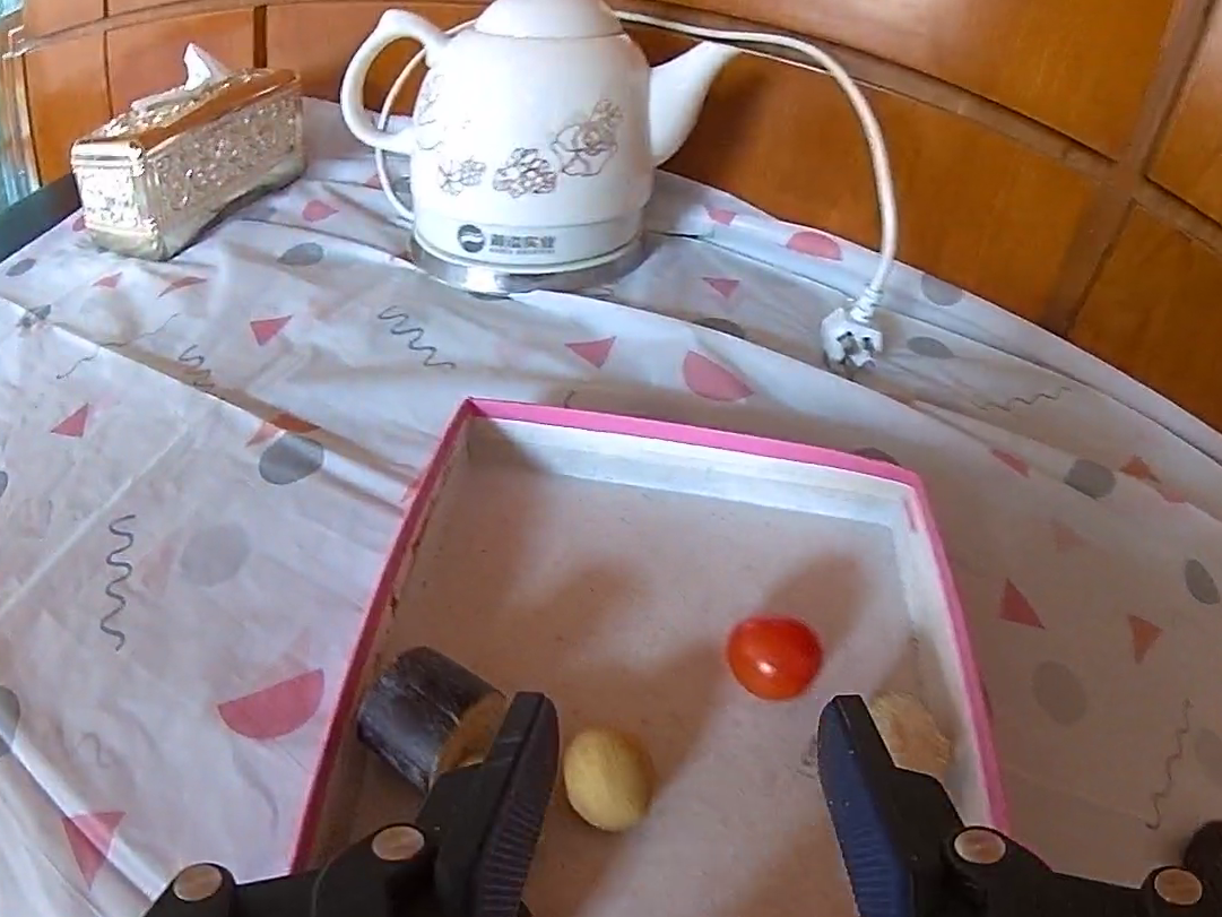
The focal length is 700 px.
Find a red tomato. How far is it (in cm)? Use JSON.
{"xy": [776, 656], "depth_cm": 21.2}
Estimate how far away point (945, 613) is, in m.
0.23
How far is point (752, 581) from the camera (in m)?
0.26
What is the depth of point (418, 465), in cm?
27.2
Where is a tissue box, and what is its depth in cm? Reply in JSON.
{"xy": [191, 150], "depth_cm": 34.0}
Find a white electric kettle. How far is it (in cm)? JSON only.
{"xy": [543, 124], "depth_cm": 31.1}
